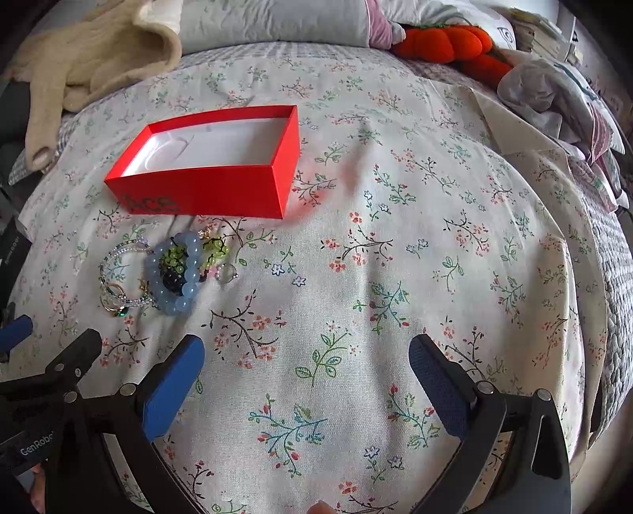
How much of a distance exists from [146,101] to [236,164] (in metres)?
0.429

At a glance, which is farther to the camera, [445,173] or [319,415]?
[445,173]

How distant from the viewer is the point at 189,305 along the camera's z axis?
159mm

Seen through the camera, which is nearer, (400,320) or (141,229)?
(400,320)

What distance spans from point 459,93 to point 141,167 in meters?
0.543

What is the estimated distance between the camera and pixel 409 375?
0.453 feet

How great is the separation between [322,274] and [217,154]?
0.456 ft

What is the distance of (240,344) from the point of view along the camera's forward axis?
0.468 ft

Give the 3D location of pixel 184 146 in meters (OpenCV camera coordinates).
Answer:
(-0.129, -0.123, 0.203)

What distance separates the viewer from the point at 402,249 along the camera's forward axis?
18.7cm

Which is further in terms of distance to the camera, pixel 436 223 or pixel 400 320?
pixel 436 223

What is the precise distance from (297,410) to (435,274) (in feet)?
0.468

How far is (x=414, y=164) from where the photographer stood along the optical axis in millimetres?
237

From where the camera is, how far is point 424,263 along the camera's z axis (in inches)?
7.11

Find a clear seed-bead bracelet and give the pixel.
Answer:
(112, 255)

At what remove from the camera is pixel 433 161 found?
242 mm

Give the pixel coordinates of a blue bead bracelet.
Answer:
(176, 302)

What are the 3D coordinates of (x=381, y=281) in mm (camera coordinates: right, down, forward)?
(53, 11, 174)

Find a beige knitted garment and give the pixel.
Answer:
(91, 63)

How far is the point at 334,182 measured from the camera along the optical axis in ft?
0.708
